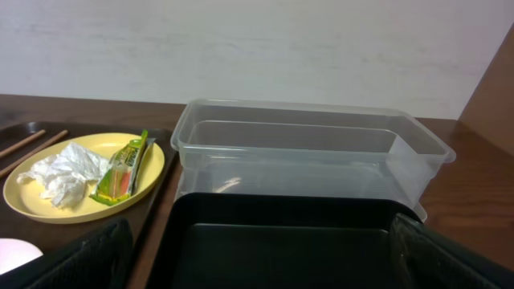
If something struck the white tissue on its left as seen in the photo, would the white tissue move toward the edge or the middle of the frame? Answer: The middle.
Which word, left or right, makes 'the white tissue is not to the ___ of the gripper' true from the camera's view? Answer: Right.
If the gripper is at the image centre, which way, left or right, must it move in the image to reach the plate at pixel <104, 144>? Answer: Left.
